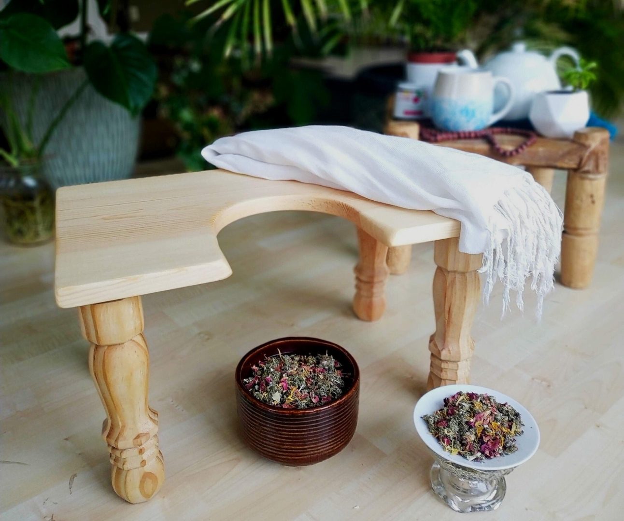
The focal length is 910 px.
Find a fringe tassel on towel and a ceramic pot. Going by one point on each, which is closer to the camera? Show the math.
Fringe tassel on towel: pixel (523, 244), depth ≈ 114.6 cm
Ceramic pot: pixel (80, 130), depth ≈ 203.5 cm
Compare the depths: 114.6 < 203.5
Closer to the camera: fringe tassel on towel
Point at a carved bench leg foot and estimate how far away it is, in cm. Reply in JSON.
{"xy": [125, 395], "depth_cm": 108.0}
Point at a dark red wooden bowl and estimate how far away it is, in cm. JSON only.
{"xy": [299, 424], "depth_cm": 113.1}
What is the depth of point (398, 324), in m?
1.518
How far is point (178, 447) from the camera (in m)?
1.234
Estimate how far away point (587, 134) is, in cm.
150.1
